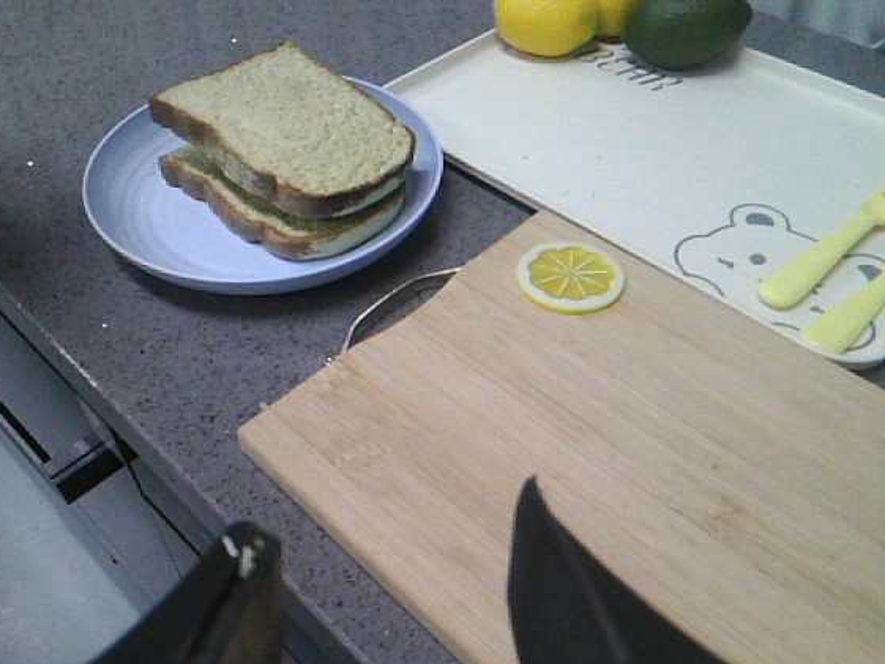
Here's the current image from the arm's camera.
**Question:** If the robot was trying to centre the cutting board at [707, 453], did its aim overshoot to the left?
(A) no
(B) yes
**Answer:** (B)

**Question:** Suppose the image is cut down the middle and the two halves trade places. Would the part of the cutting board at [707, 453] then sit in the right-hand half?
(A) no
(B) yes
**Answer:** (A)

